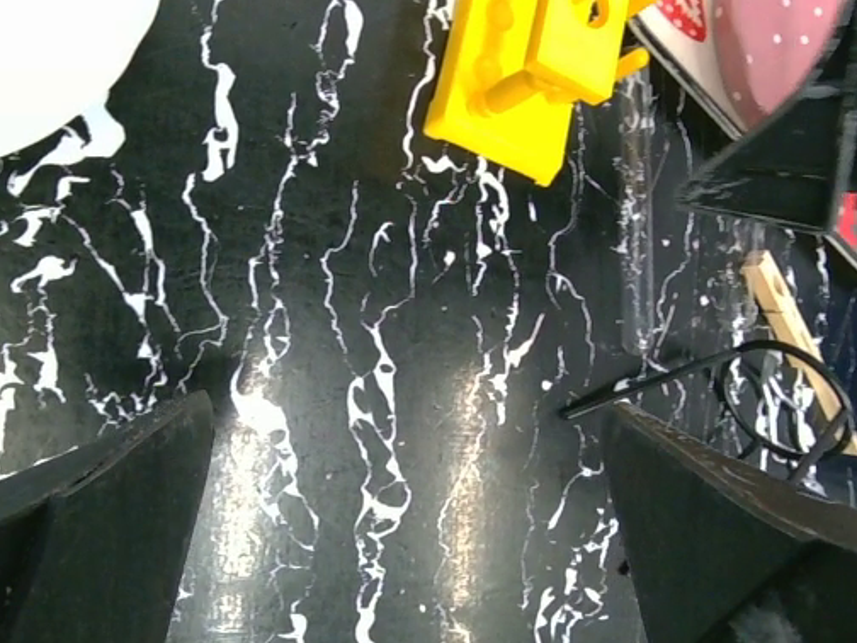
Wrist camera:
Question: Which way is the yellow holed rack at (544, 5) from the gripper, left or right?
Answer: Hmm, right.

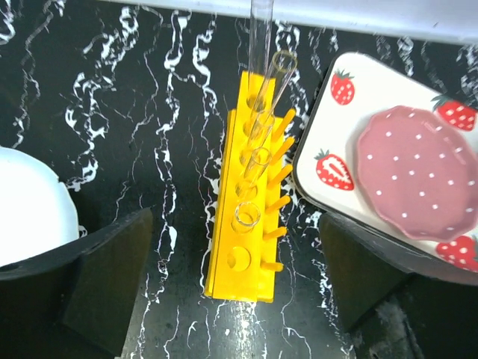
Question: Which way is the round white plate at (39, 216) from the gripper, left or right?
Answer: Hmm, left.

